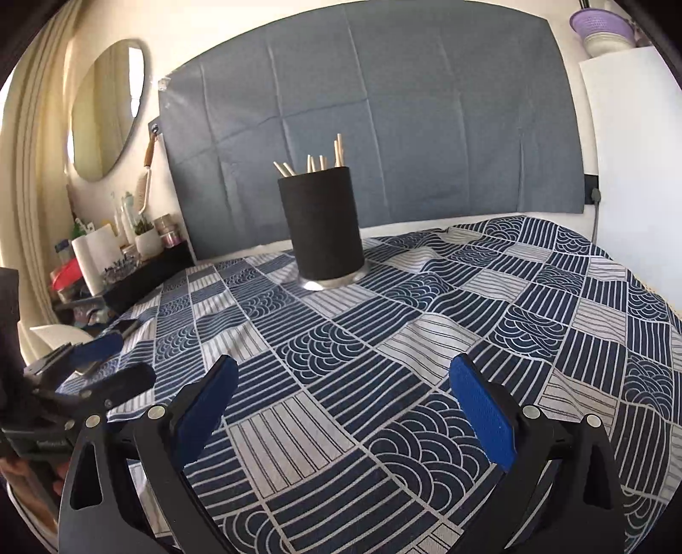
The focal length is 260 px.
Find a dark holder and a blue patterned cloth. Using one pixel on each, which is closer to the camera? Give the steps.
Dark holder: pixel (318, 200), depth ≈ 33.3 cm
Blue patterned cloth: pixel (344, 443), depth ≈ 15.3 cm
Depths: 15.3 < 33.3
Closer to the camera: blue patterned cloth
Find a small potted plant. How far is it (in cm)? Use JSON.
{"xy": [148, 241], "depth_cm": 58.6}
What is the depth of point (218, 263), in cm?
62.8
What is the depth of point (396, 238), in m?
0.534
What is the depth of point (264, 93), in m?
0.497
